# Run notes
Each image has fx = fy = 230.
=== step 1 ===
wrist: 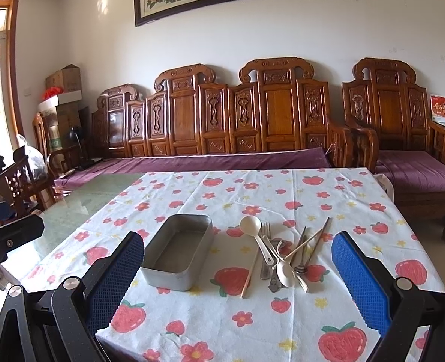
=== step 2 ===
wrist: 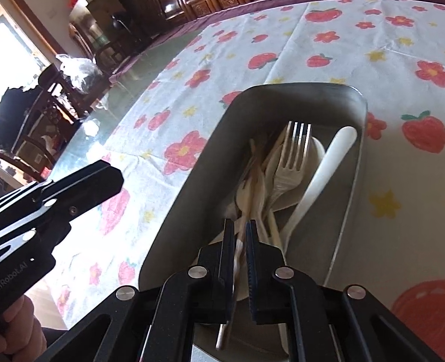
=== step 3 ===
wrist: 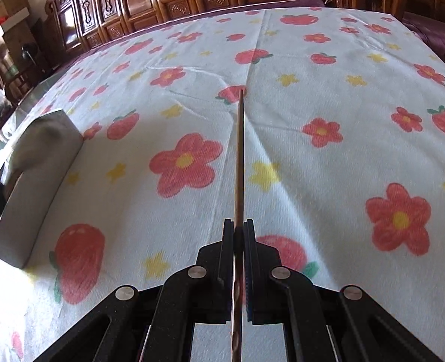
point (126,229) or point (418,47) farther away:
point (418,47)
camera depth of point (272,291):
7.4 centimetres
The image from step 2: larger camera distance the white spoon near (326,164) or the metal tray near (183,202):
the metal tray
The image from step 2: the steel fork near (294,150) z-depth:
18.0 centimetres
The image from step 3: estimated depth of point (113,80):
37.6 centimetres
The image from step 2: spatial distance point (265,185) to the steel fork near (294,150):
3.7 centimetres
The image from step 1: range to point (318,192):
71.4 centimetres
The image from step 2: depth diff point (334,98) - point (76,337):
12.1 centimetres
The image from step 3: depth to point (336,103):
19.8 centimetres
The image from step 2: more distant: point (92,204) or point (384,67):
point (384,67)
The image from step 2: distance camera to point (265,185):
17.9 centimetres
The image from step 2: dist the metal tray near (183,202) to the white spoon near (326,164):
10.9 centimetres
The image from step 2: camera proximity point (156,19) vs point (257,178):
point (257,178)
